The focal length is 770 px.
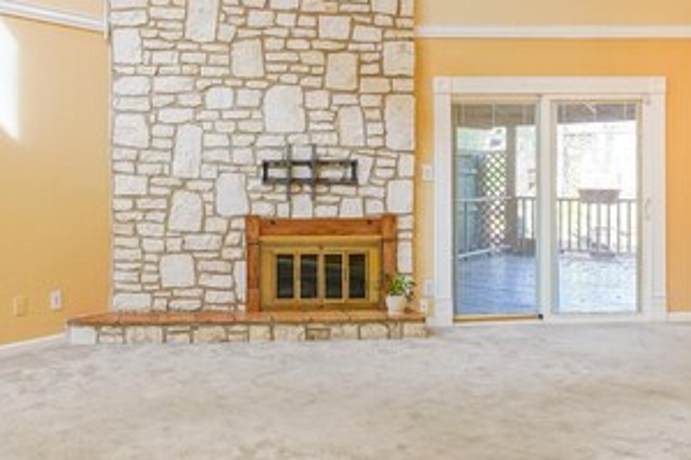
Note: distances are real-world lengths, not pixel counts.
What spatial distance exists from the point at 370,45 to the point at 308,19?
0.55m

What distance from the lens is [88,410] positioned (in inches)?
157

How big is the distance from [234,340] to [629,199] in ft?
11.5

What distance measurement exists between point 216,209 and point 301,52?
4.68 ft

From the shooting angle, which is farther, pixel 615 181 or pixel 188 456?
pixel 615 181

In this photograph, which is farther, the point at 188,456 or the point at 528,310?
the point at 528,310

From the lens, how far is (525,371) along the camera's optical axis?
5238mm

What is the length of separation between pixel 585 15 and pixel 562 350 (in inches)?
109

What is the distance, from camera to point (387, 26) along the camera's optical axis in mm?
6254

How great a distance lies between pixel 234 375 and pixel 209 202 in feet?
5.27

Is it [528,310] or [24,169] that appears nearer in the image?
[24,169]

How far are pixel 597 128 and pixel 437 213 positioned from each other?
1556 millimetres

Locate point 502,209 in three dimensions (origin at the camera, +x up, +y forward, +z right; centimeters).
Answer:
(20, 678, 126)

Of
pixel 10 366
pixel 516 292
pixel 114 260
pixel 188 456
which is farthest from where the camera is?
pixel 516 292

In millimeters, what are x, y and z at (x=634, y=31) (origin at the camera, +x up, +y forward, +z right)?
(1669, 6761, 2337)

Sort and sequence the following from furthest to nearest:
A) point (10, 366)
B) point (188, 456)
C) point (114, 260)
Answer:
point (114, 260)
point (10, 366)
point (188, 456)

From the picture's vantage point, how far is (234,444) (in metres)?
3.60

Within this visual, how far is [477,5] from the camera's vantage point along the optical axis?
21.3 ft

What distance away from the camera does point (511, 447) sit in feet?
12.4

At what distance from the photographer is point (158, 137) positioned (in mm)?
5736

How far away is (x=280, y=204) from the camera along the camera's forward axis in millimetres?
6074

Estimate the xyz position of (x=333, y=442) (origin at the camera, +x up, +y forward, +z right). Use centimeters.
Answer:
(-96, 370, -8)

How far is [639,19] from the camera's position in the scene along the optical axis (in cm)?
676
